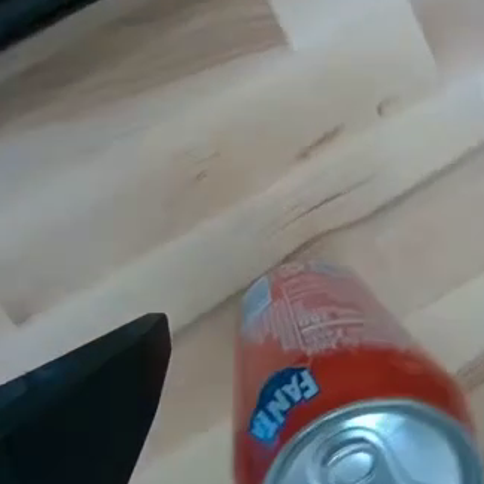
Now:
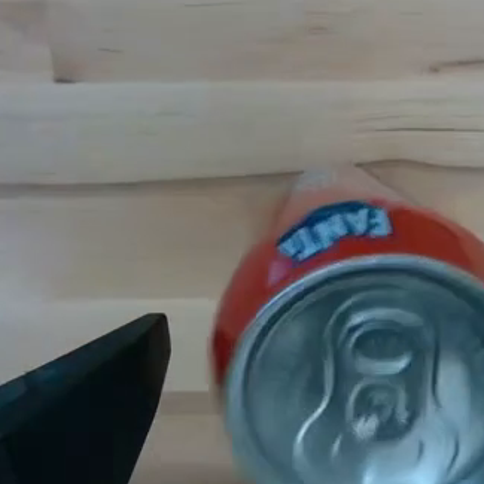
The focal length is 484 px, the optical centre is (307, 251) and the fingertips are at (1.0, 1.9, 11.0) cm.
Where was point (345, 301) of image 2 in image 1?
[312, 451]
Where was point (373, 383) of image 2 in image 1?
out of view
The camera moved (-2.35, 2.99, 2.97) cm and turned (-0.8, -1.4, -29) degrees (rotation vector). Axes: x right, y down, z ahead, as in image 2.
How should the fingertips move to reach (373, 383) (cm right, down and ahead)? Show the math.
Same point in image 1: out of view, so can't triangulate
Estimated depth ≈ 9.2 cm
Right of the camera = (x - centre x) × depth / focal length = (373 - 307) × 9.2 / 484 = 1.3 cm
Down from the camera = (y - centre y) × depth / focal length = (383 - 251) × 9.2 / 484 = 2.5 cm
From the fingertips = (right, down, depth) - fingertips = (1.3, 2.5, 9.2) - (1.0, 1.9, 11.0) = (0.3, 0.6, -1.8) cm
Is that point where the fingertips would close? yes
